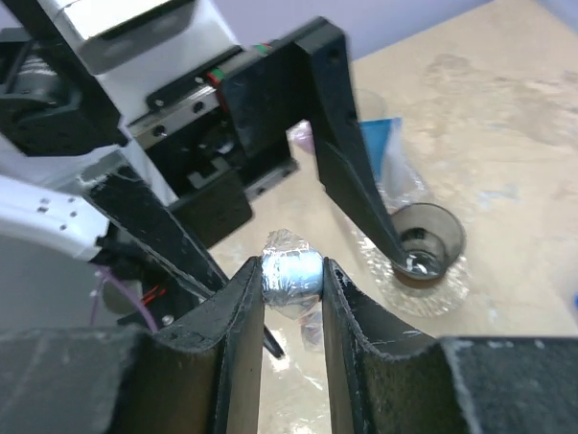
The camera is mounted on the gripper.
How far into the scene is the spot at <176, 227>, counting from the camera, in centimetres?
16.6cm
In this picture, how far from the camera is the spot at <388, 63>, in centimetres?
66.0cm
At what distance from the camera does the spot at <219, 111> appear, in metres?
0.183m
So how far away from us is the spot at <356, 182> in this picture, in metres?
0.192m
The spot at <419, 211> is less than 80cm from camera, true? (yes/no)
Yes
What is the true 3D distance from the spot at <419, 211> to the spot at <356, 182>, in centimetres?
24.2cm
